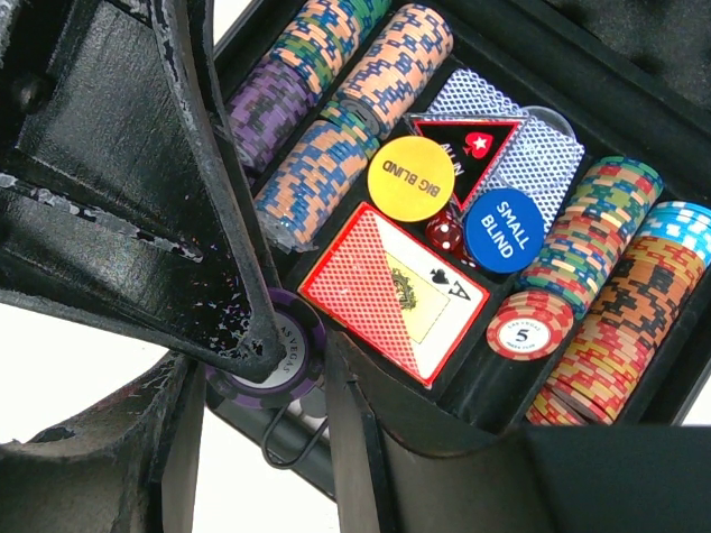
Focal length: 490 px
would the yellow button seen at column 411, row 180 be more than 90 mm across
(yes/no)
No.
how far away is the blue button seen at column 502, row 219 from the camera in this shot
About 27.6 cm.
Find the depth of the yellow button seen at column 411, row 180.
About 27.3 cm.
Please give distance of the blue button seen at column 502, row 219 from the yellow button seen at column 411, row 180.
About 5.8 cm.
